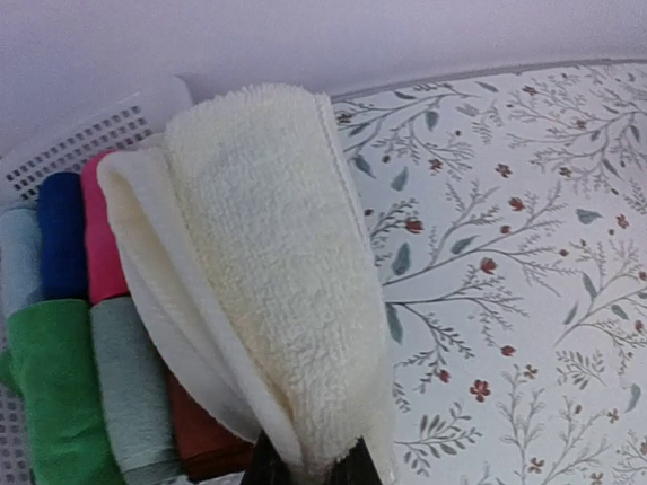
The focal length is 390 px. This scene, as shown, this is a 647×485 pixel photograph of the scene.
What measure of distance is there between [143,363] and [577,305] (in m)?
0.348

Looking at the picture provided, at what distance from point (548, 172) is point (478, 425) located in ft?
0.845

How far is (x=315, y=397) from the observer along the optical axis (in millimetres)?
75

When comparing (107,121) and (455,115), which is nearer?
(107,121)

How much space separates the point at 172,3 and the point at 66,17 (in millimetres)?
101

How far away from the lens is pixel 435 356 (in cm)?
28.0

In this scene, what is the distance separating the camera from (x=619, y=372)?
0.252 m

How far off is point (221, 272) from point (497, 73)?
46.8cm

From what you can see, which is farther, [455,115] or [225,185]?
[455,115]

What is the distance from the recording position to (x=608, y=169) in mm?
343

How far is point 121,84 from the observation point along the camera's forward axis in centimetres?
33.4

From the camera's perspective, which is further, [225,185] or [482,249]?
[482,249]

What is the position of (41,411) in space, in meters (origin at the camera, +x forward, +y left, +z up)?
(0.191, 0.187, -0.112)

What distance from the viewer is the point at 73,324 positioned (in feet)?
0.752

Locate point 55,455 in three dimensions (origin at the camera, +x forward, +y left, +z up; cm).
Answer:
(18.4, 17.5, -14.1)

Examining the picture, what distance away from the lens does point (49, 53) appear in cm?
27.3

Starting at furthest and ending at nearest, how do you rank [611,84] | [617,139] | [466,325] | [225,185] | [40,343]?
[611,84], [617,139], [466,325], [40,343], [225,185]

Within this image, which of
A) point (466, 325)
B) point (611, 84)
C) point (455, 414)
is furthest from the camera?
point (611, 84)

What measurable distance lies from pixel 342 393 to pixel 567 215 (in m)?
0.344

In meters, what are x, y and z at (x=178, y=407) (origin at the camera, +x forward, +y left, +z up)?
(0.206, 0.087, -0.100)

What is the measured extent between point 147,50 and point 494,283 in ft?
1.255

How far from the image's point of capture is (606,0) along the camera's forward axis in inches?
13.94

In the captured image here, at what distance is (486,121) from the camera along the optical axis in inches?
15.09
